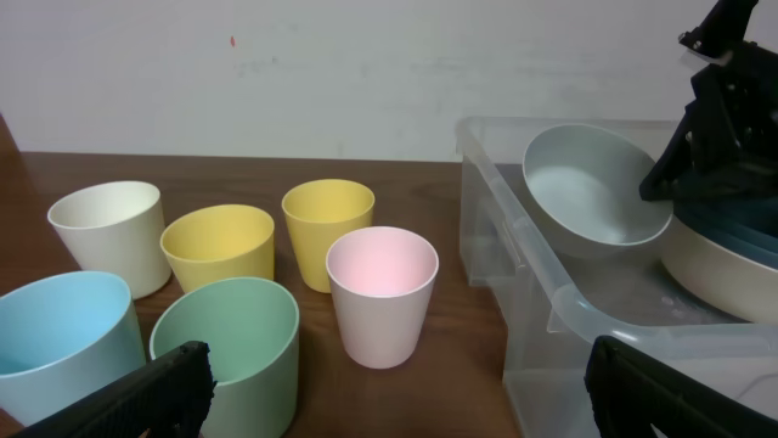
**Question:** After the mint cup located at x=238, y=315 and the pink cup located at x=382, y=257 trade places, the mint cup located at x=238, y=315 ends up on which side of where it started in the image, right or left?
**Answer:** right

**Question:** Suppose the pink cup located at x=382, y=257 got nudged directly toward the mint cup located at x=238, y=315. Would it move to the right or left in the image?
**Answer:** left

